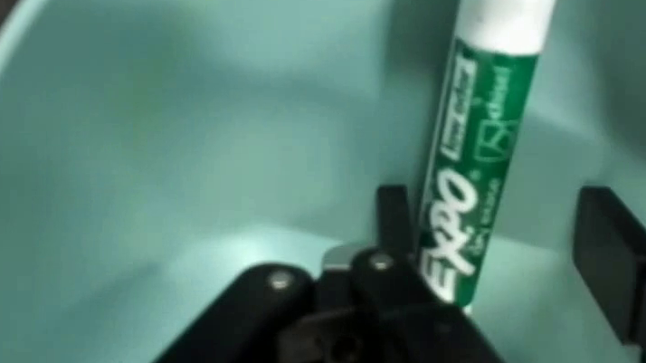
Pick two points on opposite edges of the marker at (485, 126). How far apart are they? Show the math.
Actual size ≈ 1.8 cm
Edges: (437, 114), (517, 134)
Apparent size = √((517 - 437)² + (134 - 114)²) = 82 px
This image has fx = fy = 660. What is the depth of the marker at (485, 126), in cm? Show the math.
Depth = focal length × actual size / apparent size = 660 × 1.8 / 82 = 14.5 cm
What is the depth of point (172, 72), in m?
0.122
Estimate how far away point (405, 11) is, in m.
0.145
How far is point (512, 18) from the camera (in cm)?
13.0
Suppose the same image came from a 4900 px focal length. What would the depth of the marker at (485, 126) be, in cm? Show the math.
Depth = focal length × actual size / apparent size = 4900 × 1.8 / 82 = 107.6 cm
